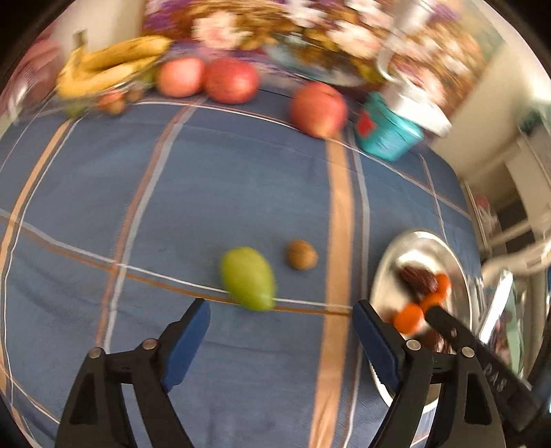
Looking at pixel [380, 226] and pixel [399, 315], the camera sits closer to pixel [399, 315].
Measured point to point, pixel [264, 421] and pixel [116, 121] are thirty-nine centimetres apart.
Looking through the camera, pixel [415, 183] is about thirty-one centimetres away.
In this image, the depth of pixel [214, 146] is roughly twenty-one centimetres.
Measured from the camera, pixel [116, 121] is nineteen centimetres away.
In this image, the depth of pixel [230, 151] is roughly twenty-one centimetres.
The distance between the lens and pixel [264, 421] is fourteen centimetres.
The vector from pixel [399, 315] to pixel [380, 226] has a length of eleven centimetres.
